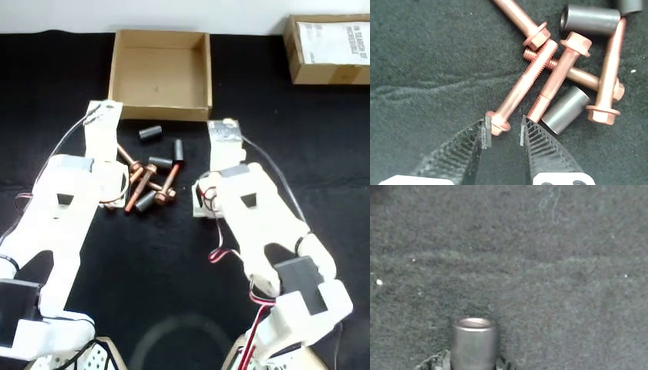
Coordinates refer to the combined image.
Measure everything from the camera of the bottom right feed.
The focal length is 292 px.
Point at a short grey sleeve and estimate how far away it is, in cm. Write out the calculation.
Position in the image: (475, 353)
Endpoints: (451, 364), (494, 367)
Apparent size = √((494 − 451)² + (367 − 364)²) = 43 px
Real size ≈ 1.7 cm
Depth = focal length × real size / apparent size = 292 × 1.7 / 43 = 11.5 cm
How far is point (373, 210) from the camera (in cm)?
10.7
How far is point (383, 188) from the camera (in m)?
0.105
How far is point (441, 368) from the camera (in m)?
0.112
